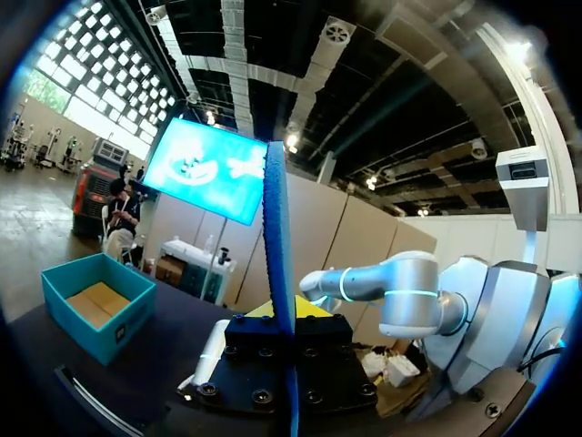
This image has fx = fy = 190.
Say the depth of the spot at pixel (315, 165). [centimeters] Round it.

734 cm.

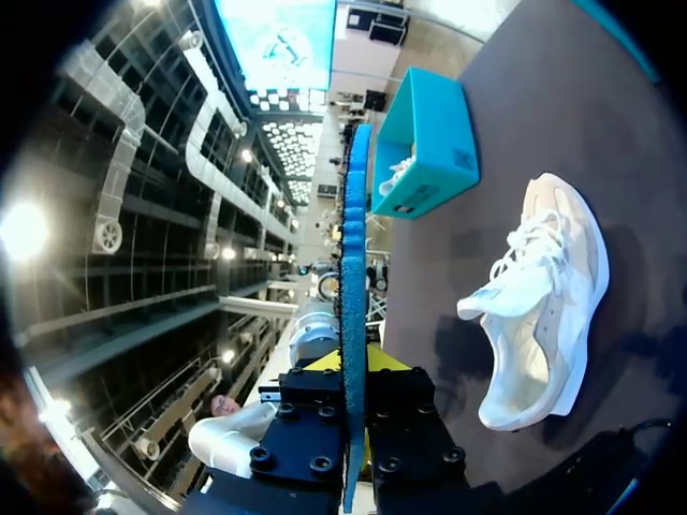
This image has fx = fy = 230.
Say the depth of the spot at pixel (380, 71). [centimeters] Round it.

392 cm.

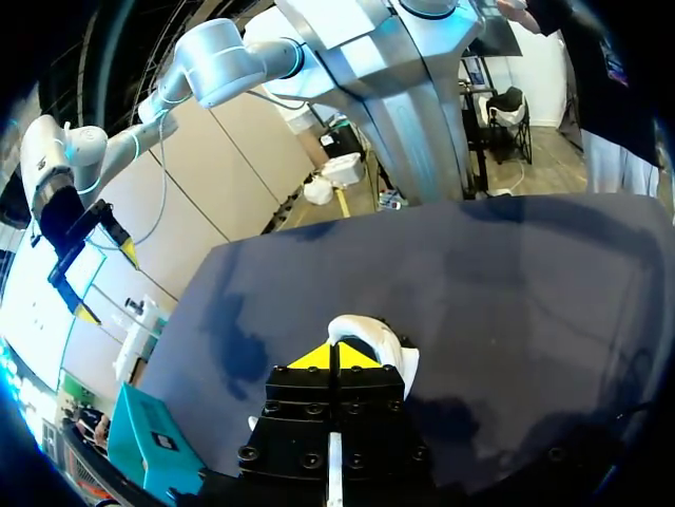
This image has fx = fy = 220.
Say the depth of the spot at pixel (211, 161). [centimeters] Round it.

188 cm.

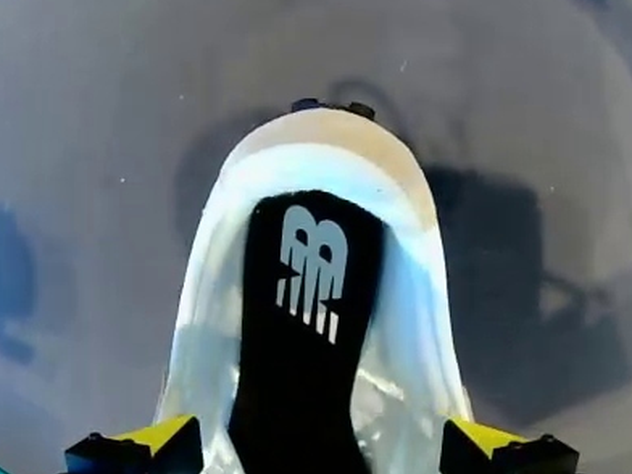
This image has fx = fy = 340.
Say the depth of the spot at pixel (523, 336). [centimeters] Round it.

18 cm.

